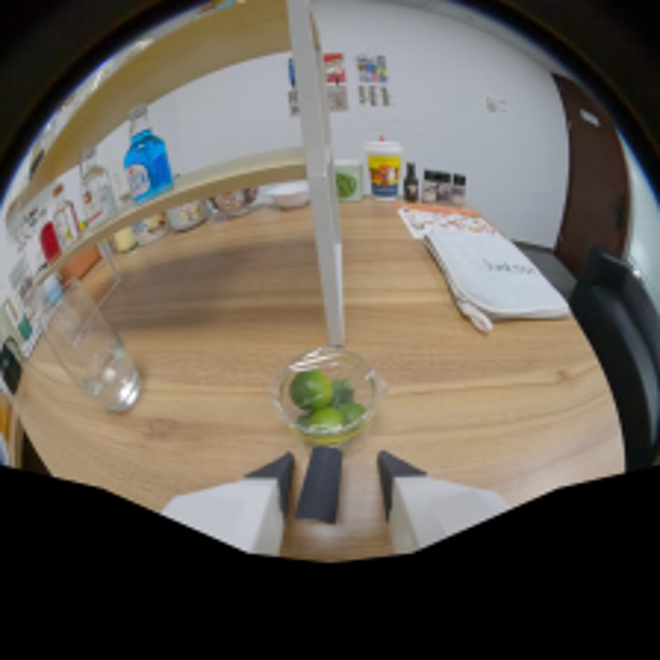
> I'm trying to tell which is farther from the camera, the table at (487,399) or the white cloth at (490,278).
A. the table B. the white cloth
B. the white cloth
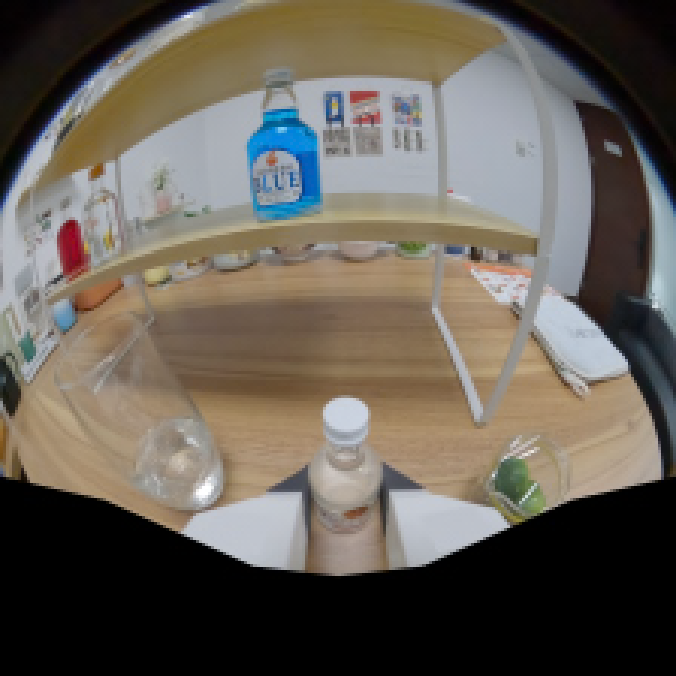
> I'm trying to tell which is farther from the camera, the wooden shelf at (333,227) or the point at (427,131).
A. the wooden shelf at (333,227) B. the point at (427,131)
B. the point at (427,131)
